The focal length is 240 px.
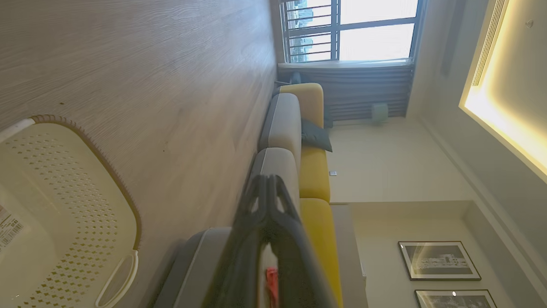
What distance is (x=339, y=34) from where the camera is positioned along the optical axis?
3.939m

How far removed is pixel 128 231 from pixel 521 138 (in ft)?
12.695

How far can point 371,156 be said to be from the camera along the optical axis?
341.3cm

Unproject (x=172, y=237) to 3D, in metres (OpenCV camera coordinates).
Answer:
(-0.361, 0.297, 0.842)

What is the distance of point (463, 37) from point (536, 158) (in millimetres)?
1909

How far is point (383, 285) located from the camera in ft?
7.973

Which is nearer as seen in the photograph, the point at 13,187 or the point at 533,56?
the point at 13,187

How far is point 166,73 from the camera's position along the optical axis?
33.41 inches

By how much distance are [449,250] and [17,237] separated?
3457 millimetres

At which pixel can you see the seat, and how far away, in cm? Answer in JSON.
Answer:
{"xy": [281, 126], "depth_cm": 230.5}

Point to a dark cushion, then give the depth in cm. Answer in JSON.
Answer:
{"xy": [315, 135], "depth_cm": 301.5}

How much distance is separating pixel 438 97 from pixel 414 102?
1.256 ft

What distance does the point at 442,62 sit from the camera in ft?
12.318

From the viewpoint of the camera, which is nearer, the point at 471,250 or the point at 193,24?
the point at 193,24

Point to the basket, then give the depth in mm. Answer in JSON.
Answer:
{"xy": [55, 188], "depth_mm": 417}

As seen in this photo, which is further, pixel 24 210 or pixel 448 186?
pixel 448 186

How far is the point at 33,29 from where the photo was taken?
42.5cm

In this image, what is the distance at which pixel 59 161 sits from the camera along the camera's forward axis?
15.34 inches

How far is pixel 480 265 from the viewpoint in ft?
8.208

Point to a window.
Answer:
(353, 20)

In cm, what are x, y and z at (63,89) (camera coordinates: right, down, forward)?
(-44.1, -13.6, 48.2)
